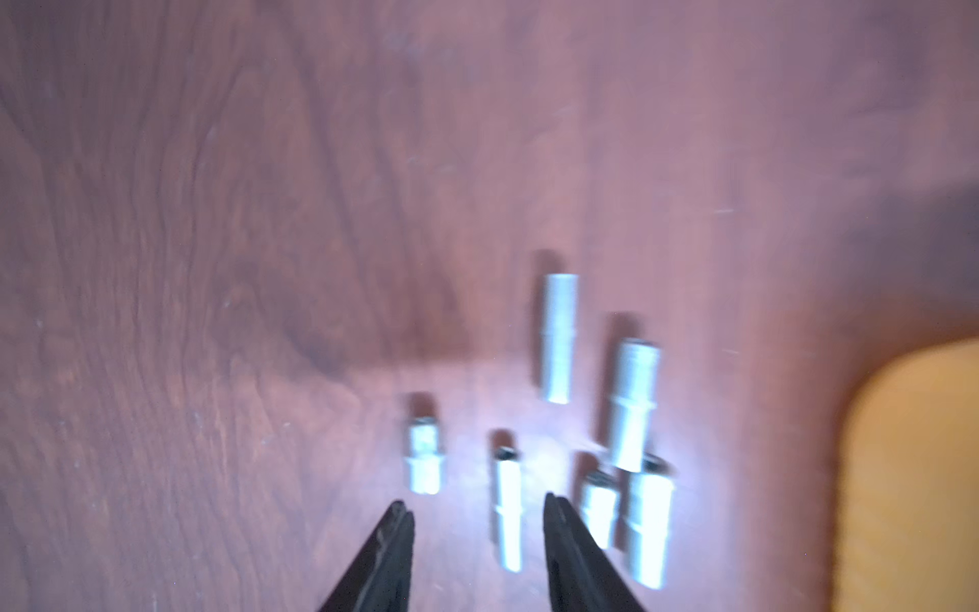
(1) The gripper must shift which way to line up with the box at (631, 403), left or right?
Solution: right
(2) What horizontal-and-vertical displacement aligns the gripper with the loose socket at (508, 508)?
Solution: right: 10 mm and down: 44 mm
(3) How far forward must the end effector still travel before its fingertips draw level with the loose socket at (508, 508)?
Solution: about 29 mm
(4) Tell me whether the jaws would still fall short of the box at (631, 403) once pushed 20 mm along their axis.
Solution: yes
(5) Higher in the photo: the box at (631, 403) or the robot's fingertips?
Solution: the box at (631, 403)
